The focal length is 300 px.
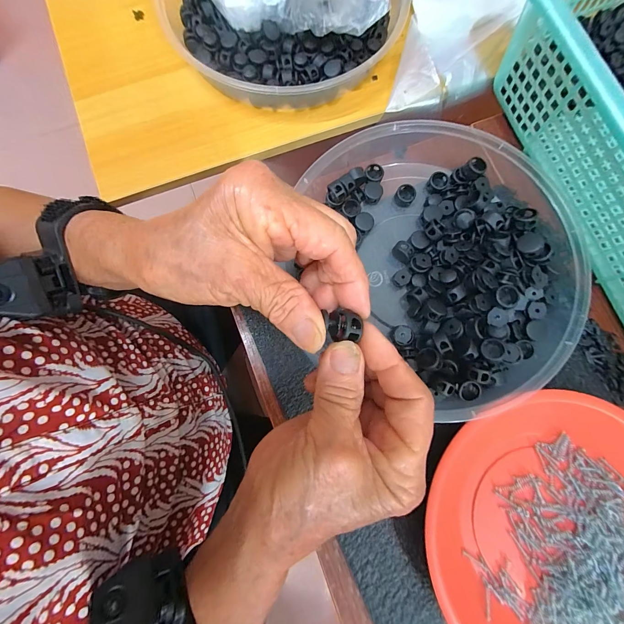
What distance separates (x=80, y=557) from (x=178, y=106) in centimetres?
37.4

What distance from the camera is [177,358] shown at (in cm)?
30.8

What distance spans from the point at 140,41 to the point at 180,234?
33.4 centimetres

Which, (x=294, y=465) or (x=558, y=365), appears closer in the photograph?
(x=294, y=465)

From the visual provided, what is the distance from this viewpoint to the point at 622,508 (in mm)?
222

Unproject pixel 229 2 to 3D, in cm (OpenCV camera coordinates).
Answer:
(-7.5, -28.2, 27.0)

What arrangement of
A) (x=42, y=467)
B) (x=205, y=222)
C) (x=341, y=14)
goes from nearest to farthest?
(x=205, y=222), (x=42, y=467), (x=341, y=14)

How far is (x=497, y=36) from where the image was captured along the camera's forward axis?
0.293 m

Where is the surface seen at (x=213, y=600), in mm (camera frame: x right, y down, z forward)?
(-50, 147, 151)

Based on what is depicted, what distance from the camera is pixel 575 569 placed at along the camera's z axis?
0.212 metres

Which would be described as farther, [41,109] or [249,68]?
[41,109]

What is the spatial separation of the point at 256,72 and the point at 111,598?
1.322 ft

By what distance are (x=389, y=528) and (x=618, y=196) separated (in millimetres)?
300

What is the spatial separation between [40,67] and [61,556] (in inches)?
56.61

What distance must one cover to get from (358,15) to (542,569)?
18.69 inches

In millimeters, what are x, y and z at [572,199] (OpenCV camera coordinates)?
(225, -98, 256)

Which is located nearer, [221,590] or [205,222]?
[205,222]

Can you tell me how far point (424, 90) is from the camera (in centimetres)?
30.0

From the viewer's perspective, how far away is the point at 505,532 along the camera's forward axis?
224mm

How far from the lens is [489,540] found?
223 mm

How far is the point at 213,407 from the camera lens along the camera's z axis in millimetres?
316

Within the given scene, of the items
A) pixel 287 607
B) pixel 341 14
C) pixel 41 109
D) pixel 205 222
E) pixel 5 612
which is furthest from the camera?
pixel 41 109

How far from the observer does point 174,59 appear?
30.6cm
